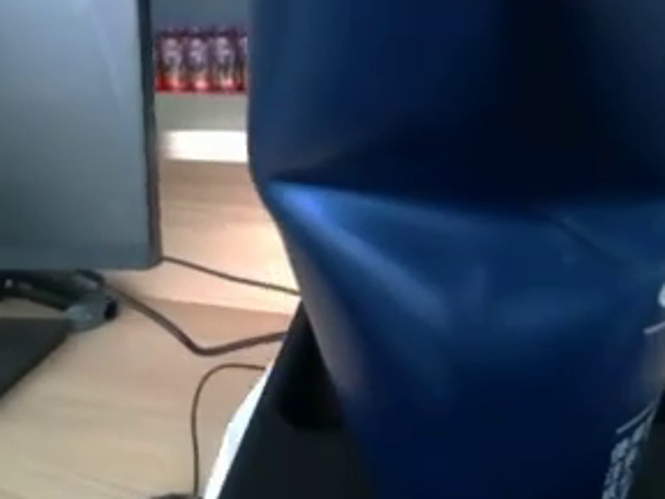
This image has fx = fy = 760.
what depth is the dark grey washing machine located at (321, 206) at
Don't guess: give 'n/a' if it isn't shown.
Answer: n/a
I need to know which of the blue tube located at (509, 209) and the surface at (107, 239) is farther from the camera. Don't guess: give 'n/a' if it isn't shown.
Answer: The surface at (107, 239)
